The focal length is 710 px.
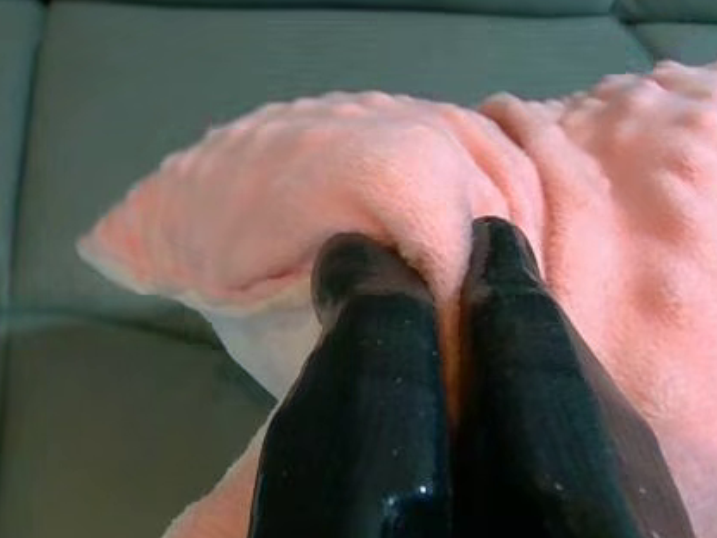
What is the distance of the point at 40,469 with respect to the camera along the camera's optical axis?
35.8 centimetres

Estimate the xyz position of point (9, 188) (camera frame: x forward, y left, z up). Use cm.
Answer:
(44.9, 22.2, 5.2)

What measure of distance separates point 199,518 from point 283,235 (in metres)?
0.048

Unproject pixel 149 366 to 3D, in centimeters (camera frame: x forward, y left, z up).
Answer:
(39.6, 11.5, -5.3)

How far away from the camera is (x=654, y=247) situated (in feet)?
0.387

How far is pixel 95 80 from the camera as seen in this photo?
51.4cm

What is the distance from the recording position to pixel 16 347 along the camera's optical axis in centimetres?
39.5

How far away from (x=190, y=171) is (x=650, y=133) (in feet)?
0.366

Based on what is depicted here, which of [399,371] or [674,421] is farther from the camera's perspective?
[674,421]

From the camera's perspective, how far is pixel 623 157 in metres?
0.143

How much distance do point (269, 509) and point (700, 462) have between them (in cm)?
6.0

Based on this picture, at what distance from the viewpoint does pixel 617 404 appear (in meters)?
0.065

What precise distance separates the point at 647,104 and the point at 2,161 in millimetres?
424

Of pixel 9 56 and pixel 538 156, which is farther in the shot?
pixel 9 56

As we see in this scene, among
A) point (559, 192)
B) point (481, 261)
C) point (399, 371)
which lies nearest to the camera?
point (399, 371)

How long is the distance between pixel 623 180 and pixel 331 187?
0.066 metres

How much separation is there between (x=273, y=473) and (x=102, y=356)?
0.364 m

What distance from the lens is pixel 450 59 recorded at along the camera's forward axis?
1.905ft

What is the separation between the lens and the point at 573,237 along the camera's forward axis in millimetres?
119

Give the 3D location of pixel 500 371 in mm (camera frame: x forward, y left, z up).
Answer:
(66, -13, -9)

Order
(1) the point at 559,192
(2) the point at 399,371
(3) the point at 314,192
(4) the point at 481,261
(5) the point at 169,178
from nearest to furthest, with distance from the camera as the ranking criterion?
(2) the point at 399,371 < (4) the point at 481,261 < (3) the point at 314,192 < (1) the point at 559,192 < (5) the point at 169,178

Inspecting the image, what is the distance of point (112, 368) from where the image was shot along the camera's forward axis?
0.393 m

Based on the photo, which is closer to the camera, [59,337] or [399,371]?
[399,371]
